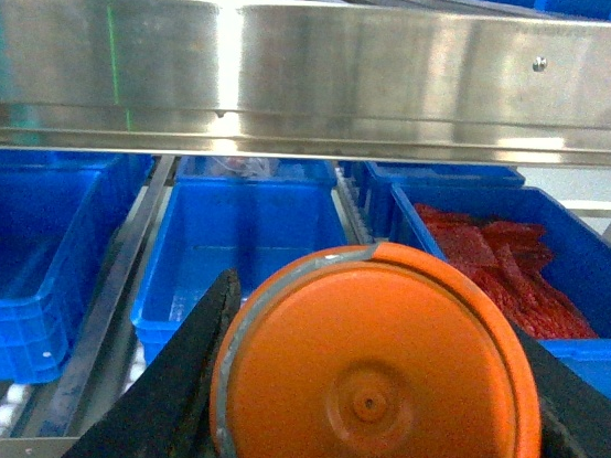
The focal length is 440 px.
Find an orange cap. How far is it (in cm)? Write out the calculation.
Position in the image: (373, 359)
Endpoints: (217, 353), (524, 353)
Span in the image = 524 - 217 = 307 px
Physical span ~ 4.4 cm
Depth = focal length * physical span / span in the image = 440 * 4.4 / 307 = 6.3 cm
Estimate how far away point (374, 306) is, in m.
0.062
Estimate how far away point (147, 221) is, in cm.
104.2
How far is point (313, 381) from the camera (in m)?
0.062
